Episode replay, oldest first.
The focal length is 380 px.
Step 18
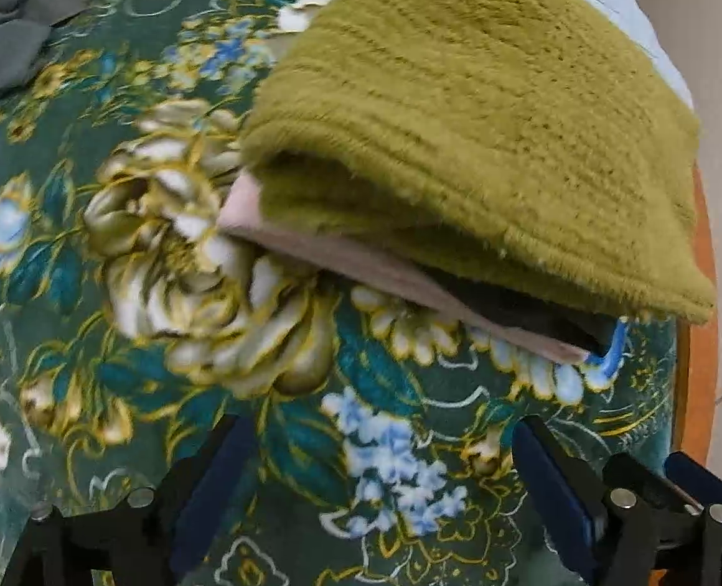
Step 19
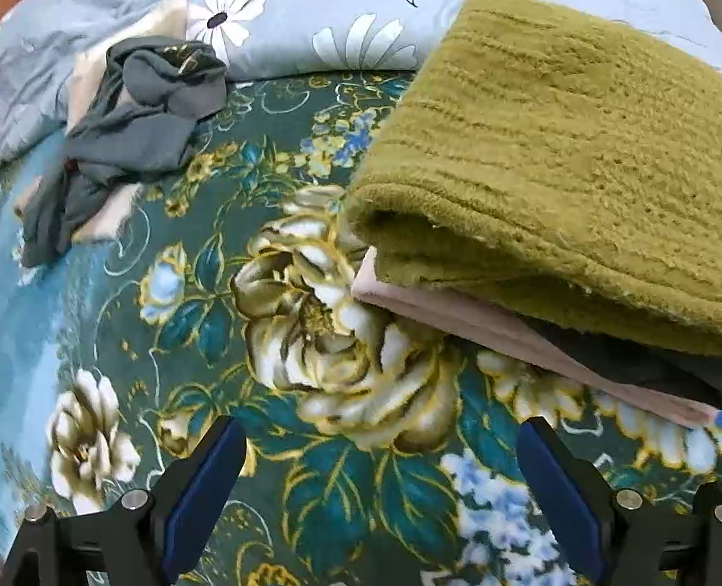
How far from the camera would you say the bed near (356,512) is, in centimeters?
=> 23.7
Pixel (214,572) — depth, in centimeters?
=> 23.1
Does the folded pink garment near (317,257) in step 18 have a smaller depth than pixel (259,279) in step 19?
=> Yep
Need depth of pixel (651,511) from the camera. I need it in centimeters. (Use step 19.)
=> 5.5
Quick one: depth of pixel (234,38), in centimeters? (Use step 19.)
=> 44.9
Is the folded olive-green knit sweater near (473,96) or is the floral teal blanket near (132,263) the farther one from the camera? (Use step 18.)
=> floral teal blanket
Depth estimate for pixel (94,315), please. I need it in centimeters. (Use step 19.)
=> 36.7
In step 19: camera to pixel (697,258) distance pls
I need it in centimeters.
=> 11.6
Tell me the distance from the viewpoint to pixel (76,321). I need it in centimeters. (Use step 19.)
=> 37.1
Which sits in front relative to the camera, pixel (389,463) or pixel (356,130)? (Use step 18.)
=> pixel (356,130)
